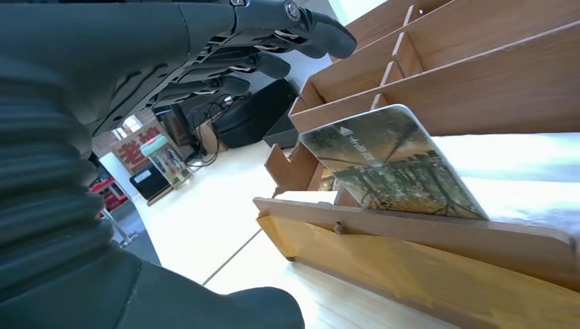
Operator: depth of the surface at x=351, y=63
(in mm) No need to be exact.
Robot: 231 millimetres
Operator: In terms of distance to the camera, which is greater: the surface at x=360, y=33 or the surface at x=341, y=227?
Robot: The surface at x=360, y=33
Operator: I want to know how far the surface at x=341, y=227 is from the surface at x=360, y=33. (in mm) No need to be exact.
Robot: 173 millimetres
